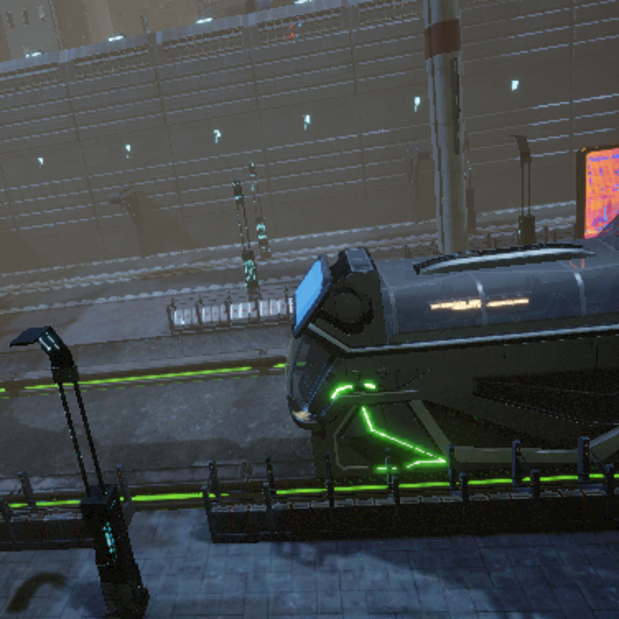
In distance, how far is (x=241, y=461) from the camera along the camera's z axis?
15.0m

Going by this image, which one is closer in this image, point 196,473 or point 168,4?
point 196,473

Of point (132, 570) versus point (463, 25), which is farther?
point (463, 25)

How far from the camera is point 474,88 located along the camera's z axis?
31.9 metres

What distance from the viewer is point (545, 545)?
1050cm

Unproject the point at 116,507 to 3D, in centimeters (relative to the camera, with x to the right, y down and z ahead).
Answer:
(-326, 327, 873)

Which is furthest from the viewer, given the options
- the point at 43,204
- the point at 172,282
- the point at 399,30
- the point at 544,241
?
the point at 43,204

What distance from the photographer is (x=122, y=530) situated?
887 centimetres

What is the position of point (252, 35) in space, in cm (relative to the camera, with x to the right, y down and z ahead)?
(-350, -1670, 3038)

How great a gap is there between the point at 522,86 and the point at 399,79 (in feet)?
23.3

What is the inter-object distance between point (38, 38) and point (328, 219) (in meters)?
31.9

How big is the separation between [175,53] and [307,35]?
818 centimetres

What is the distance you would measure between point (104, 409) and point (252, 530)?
976 centimetres

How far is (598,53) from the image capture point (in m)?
31.4

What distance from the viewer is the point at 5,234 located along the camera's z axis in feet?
111

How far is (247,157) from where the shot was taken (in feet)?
107

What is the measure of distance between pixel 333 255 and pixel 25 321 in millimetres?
16474

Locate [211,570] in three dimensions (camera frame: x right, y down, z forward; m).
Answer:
(-1.93, 4.86, 10.28)

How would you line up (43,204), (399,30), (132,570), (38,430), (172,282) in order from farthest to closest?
1. (43,204)
2. (399,30)
3. (172,282)
4. (38,430)
5. (132,570)

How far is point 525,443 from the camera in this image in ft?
39.4

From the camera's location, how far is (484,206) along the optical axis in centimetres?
3452

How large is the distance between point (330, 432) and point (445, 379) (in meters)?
2.76

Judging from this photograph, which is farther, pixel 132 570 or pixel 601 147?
pixel 601 147
